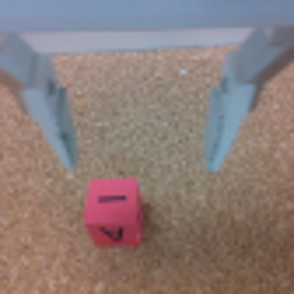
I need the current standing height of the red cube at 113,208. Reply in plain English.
Its top is 3.4 cm up.

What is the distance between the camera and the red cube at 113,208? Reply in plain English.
The camera is 24.4 cm from the red cube at 113,208.

